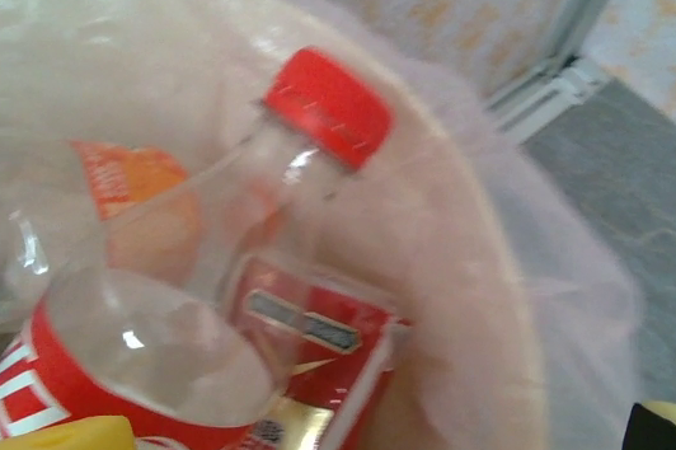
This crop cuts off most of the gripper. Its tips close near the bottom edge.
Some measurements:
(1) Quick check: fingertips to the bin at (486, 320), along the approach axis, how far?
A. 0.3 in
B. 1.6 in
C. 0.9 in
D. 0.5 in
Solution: B.
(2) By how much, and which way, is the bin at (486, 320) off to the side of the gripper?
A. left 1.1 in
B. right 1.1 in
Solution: B.
